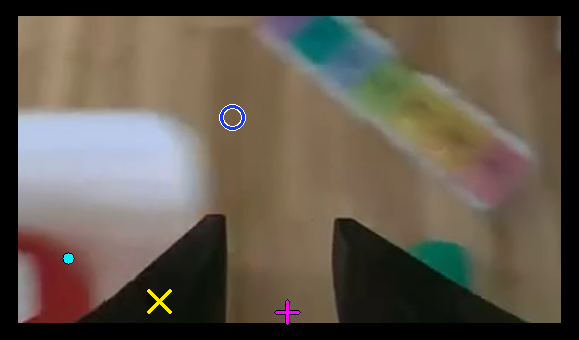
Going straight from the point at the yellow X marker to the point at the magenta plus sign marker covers 315 mm.
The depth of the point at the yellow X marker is 69 mm.
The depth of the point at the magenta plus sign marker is 372 mm.
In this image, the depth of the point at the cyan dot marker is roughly 316 mm.
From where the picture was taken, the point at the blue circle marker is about 421 mm away.
